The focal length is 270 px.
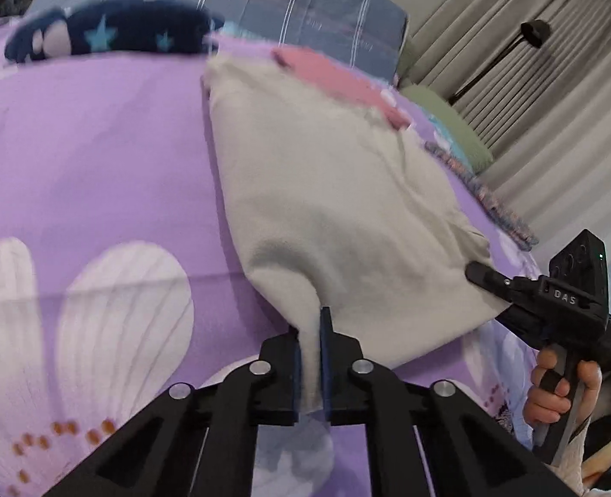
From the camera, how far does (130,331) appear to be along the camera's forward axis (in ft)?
0.277

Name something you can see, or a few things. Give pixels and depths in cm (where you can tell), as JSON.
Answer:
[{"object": "purple flowered bedspread", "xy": [78, 163]}, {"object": "plaid pillow", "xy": [315, 8]}, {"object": "folded pink garment", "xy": [337, 77], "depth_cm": 35.9}, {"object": "green pillow", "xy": [452, 124], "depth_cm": 92.3}, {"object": "pale grey garment", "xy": [337, 193], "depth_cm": 16.0}]

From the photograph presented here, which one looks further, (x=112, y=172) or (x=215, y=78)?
(x=215, y=78)

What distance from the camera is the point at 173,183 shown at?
134 millimetres

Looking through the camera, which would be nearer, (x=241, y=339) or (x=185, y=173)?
(x=241, y=339)

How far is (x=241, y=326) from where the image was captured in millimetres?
110

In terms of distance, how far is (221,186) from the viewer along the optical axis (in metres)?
0.139

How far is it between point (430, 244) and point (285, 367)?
0.159 metres

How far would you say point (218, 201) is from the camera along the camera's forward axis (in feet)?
0.471

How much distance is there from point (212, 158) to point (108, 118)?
0.087 m

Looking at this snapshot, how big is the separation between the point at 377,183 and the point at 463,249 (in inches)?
3.71

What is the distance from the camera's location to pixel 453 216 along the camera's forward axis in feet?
0.680

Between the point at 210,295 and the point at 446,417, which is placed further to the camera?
the point at 210,295

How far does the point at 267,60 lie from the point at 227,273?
441 millimetres

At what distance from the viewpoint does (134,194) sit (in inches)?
4.63

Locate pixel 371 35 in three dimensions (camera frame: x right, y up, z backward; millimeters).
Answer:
(269, 900, -828)

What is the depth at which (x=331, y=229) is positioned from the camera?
140 mm

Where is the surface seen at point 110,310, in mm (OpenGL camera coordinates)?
(-79, -25, -84)
